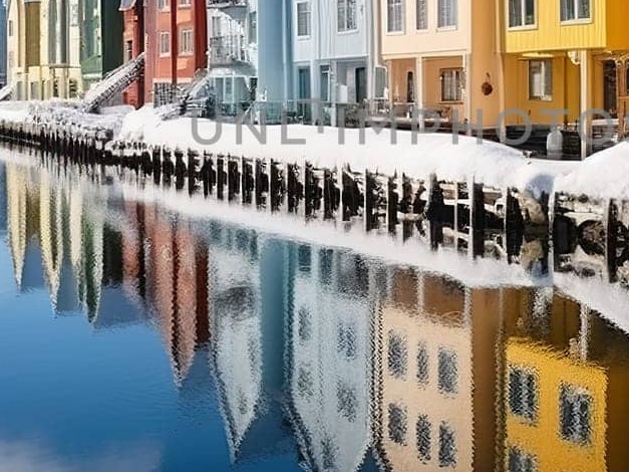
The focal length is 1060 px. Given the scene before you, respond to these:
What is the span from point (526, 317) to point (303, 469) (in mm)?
7844

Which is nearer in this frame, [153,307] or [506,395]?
[506,395]

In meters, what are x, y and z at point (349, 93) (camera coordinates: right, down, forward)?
(1.59, -6.42, 47.75)

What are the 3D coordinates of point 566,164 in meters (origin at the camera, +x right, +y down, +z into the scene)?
(6.56, -1.85, 27.17)

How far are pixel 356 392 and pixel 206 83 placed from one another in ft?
135

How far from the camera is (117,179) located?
5175 centimetres

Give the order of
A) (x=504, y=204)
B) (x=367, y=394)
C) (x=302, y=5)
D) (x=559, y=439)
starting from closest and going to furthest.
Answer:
(x=559, y=439), (x=367, y=394), (x=504, y=204), (x=302, y=5)

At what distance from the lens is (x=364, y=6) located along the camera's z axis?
44.8m

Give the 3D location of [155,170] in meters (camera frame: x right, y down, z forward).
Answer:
(-7.58, -3.23, 52.16)

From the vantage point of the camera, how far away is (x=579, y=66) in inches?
1422

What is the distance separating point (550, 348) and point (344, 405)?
13.0ft

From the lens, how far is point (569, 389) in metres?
16.5

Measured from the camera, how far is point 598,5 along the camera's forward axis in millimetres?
31867

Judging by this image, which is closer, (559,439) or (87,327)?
(559,439)

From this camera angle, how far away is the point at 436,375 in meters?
18.0

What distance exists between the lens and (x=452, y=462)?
1429 centimetres

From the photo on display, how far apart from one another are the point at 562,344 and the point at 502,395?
2658 mm

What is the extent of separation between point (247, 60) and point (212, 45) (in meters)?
3.44

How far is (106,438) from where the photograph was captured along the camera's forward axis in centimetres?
1543

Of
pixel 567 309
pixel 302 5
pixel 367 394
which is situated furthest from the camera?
pixel 302 5

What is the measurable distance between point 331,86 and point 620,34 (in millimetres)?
19640

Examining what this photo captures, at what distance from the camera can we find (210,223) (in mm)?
35883

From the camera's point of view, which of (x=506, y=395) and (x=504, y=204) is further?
(x=504, y=204)
